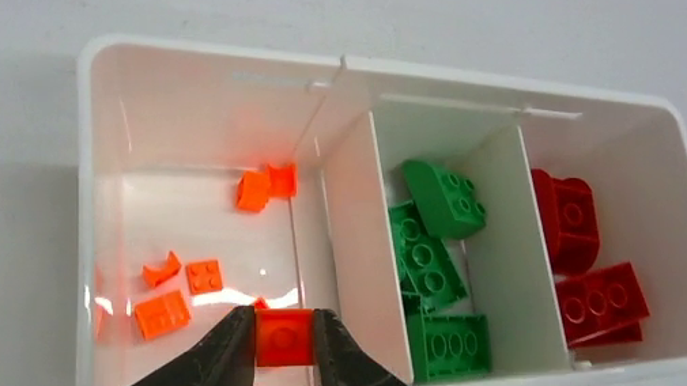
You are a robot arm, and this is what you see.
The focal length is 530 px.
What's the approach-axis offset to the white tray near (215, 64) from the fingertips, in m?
0.110

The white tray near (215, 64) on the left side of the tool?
yep

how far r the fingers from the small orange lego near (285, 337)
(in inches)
0.4

